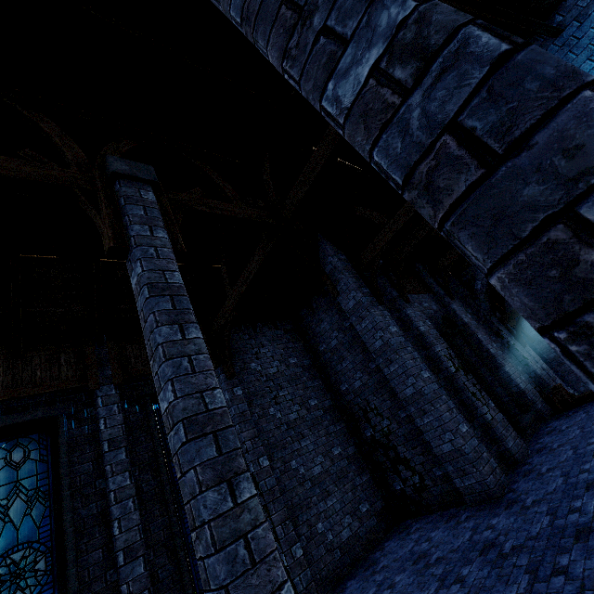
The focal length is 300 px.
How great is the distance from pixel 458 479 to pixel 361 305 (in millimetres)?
4885

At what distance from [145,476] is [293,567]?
376 cm

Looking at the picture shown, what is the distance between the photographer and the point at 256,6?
5.37 ft

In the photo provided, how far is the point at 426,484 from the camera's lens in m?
7.92

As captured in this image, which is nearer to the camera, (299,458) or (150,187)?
(150,187)

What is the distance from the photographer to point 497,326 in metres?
13.9

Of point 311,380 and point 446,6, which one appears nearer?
point 446,6

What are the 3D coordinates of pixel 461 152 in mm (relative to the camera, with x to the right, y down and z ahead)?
(487, -427, 878)

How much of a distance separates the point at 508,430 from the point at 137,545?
30.8 feet

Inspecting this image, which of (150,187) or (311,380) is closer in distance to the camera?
(150,187)

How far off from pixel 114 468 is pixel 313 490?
4.77 m

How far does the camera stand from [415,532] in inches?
284

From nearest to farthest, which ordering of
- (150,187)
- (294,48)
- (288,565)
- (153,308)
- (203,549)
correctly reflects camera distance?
(294,48)
(203,549)
(153,308)
(150,187)
(288,565)

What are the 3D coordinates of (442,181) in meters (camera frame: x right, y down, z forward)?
(0.45, -0.36, 0.92)

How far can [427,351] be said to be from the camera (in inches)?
372

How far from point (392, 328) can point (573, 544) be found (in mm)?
5378

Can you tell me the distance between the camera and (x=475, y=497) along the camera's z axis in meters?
6.78

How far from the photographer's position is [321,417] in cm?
945

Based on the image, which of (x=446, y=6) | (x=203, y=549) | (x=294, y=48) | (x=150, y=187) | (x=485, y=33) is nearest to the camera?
(x=485, y=33)

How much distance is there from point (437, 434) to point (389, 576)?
10.1ft

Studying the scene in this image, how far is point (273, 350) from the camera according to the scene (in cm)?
1021

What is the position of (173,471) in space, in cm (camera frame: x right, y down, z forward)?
(-286, 403, 684)

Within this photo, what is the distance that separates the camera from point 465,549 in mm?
5273
